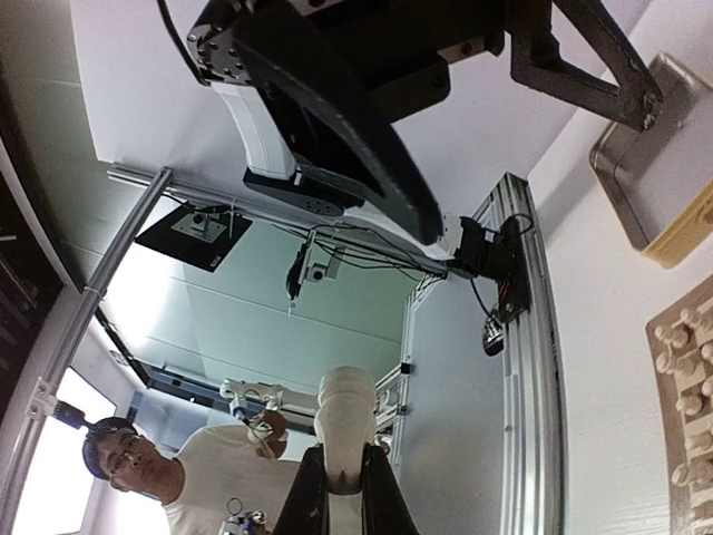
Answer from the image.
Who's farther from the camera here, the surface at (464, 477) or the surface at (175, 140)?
The surface at (175, 140).

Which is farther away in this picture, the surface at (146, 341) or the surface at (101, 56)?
The surface at (146, 341).

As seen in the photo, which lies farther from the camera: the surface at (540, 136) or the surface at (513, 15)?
The surface at (540, 136).

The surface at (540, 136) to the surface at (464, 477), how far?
Roughly 61.6 centimeters.

